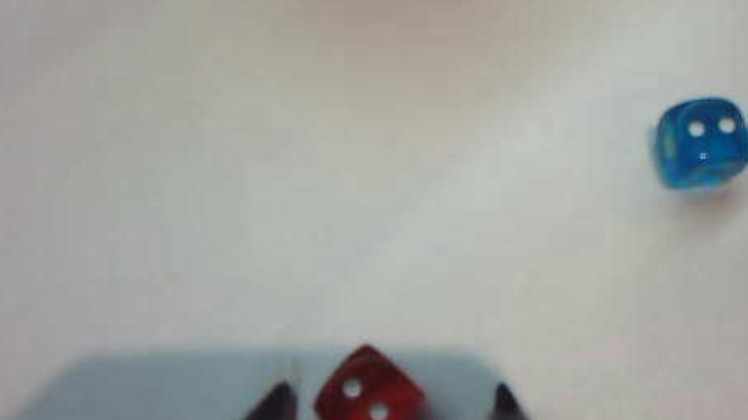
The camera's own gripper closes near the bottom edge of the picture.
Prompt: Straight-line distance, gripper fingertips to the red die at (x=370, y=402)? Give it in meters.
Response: 0.006 m

